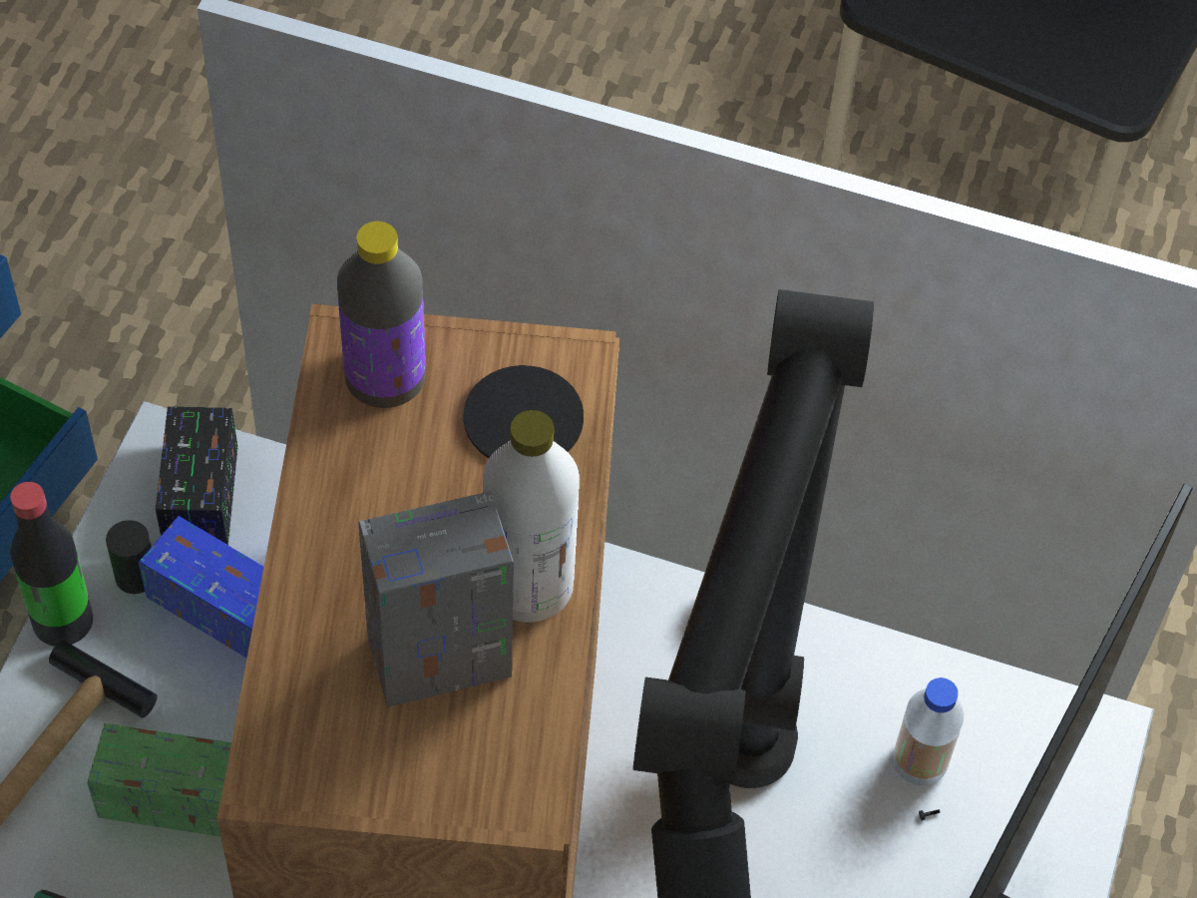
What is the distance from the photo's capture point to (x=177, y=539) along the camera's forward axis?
2.485m

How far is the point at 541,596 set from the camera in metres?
1.877

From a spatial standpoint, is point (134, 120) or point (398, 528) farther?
point (134, 120)

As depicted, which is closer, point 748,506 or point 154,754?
point 748,506

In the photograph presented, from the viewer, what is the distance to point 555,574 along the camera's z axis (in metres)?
1.860

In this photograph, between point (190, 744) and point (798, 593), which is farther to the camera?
point (190, 744)

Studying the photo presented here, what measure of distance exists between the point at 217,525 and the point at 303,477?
0.577 meters

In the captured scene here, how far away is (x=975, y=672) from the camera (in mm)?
2517

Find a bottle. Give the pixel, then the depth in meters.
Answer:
[48,570], 2.379 meters

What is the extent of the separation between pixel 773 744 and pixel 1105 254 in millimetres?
558

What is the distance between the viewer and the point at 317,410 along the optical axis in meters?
2.005

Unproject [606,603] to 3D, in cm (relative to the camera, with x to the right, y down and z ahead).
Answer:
(0.8, 15.4, 254.5)

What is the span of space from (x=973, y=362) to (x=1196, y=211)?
1.325m

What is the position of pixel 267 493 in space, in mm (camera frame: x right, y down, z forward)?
(-339, 45, 2602)

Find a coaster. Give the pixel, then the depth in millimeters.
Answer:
[516,397], 2014 millimeters

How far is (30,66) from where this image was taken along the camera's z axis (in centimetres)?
382.9

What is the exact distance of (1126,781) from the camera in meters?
2.457

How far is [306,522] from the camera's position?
1.949 meters

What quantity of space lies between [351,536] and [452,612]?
0.642ft
